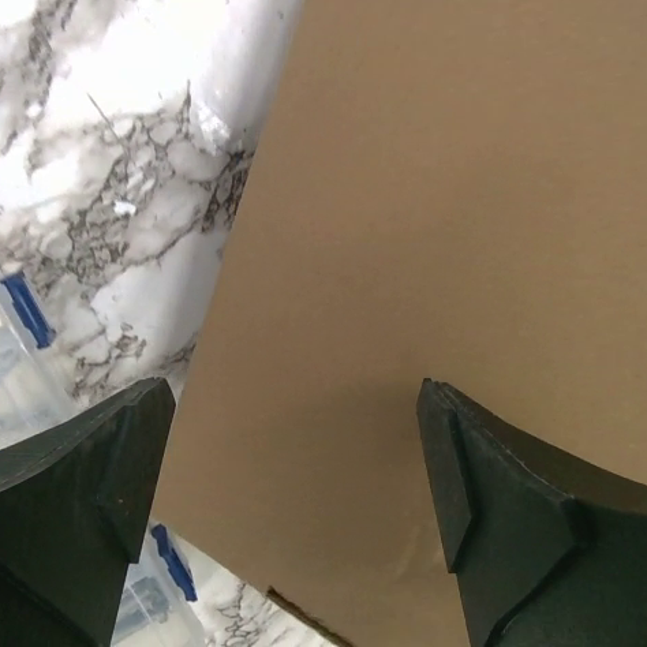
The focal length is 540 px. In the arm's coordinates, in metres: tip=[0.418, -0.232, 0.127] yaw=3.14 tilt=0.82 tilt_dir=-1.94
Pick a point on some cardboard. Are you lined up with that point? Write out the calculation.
Cardboard: at (496, 202)
Going straight down, the gripper lands at: (253, 365)
Offset right in the image ~ 0.060 m
Offset up in the image ~ 0.054 m
Image right, in the arm's axes = (cos(yaw), sin(yaw)) = (cos(3.14), sin(3.14)) = (-1.000, 0.002)
Image up, in the arm's axes = (-sin(yaw), cos(yaw)) = (-0.002, -1.000)
Move = offset right * image right + offset up * image up = 0.060 * (-1.000, 0.002) + 0.054 * (-0.002, -1.000) = (-0.060, -0.054) m
Target = tip + move = (0.418, -0.232) + (-0.060, -0.054) = (0.358, -0.286) m
Length of the move = sqrt((-0.060)**2 + (-0.054)**2) = 0.081 m
Lined up (within 0.02 m)? 0.081 >= 0.02, so no
